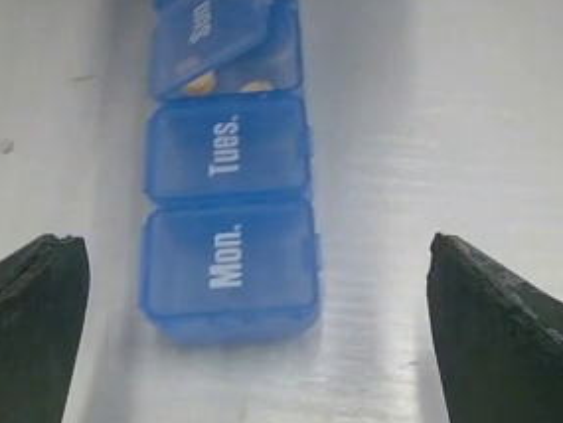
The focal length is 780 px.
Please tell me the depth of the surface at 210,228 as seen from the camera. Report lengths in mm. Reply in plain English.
Measured from the camera, the surface at 210,228 is 175 mm away.
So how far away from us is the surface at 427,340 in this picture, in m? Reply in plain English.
Seen from the camera, the surface at 427,340 lies at a depth of 0.183 m.
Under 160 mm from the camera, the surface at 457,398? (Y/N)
Y
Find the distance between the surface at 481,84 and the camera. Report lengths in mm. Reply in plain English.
In this image, the depth of the surface at 481,84 is roughly 214 mm.
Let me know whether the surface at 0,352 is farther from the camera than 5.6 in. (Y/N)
N
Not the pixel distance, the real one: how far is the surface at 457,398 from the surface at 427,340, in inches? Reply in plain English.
Between the surface at 457,398 and the surface at 427,340, the distance is 2.1 in.
